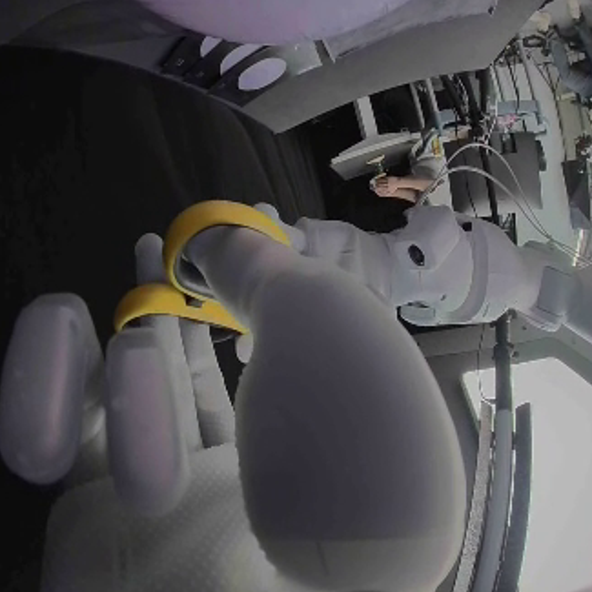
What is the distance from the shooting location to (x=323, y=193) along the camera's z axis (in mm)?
2592

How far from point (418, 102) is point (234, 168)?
1269 millimetres

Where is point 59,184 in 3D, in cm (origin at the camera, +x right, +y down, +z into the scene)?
(-48.4, -20.9, 34.2)

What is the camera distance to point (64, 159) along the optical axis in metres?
0.353

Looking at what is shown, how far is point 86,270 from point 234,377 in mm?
558

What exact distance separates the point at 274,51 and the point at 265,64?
0.086 feet

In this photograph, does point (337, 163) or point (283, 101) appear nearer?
point (283, 101)

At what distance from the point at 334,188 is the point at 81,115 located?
2.424m

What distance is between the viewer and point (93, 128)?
42.2 centimetres

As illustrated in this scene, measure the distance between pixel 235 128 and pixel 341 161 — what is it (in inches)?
26.53

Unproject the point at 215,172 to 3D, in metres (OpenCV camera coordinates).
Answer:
(-0.299, -0.395, 0.883)

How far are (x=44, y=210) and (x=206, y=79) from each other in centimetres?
38.4

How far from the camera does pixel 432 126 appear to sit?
114.5cm

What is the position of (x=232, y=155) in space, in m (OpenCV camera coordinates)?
(-0.266, -0.507, 1.009)

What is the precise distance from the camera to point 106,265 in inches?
17.47

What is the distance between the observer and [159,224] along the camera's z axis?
605 millimetres

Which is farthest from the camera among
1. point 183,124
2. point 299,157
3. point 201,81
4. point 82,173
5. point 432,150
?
point 299,157

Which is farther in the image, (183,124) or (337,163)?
(337,163)

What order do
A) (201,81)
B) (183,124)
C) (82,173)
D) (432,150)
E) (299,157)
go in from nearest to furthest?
1. (201,81)
2. (82,173)
3. (183,124)
4. (432,150)
5. (299,157)

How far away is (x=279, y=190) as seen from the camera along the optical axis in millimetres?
1450

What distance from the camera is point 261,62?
0.308m

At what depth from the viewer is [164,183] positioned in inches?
25.14

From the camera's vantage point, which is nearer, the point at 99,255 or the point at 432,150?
the point at 99,255
